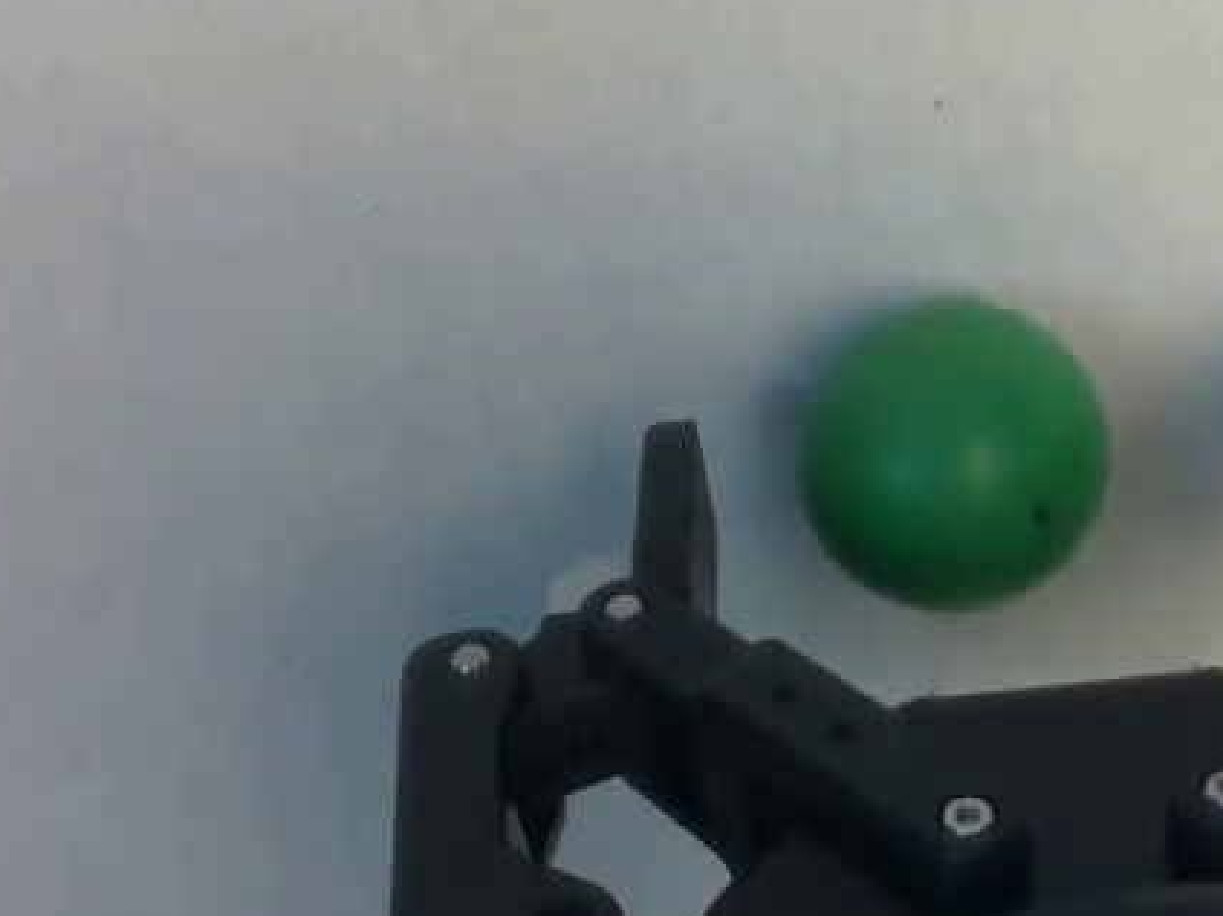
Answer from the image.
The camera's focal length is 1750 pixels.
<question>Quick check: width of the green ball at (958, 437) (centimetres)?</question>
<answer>4.2 cm</answer>
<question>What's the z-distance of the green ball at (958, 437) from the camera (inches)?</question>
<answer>9.2 in</answer>
